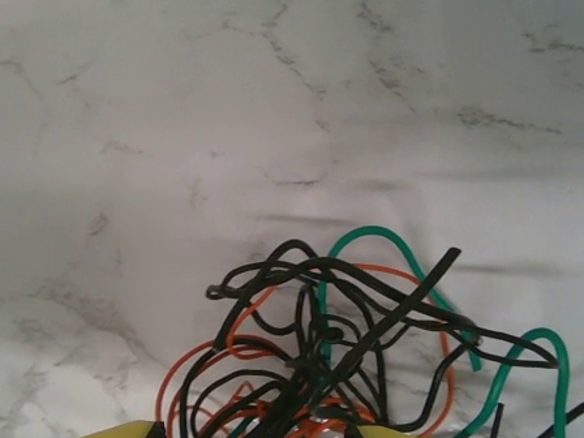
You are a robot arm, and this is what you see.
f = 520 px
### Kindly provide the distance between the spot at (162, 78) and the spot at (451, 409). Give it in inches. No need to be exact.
7 inches

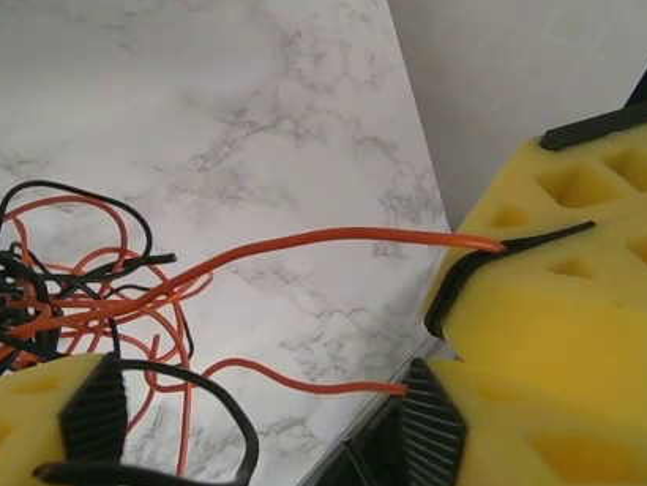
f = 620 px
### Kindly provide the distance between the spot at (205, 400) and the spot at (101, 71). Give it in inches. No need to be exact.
7 inches

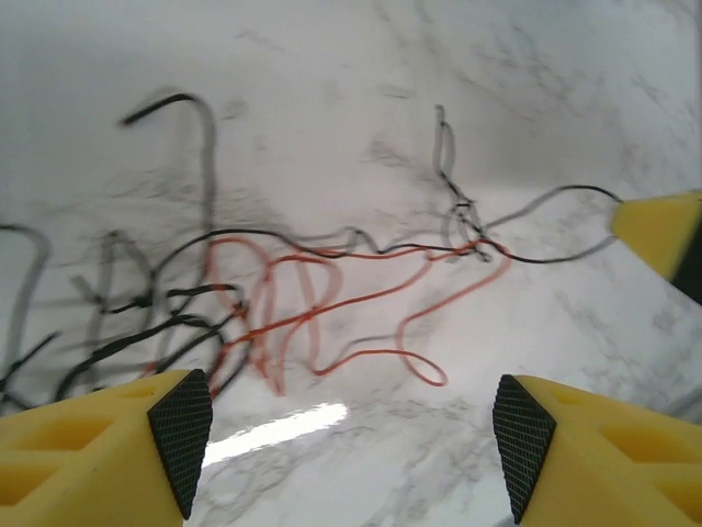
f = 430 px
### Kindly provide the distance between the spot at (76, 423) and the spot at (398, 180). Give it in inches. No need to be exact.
8 inches

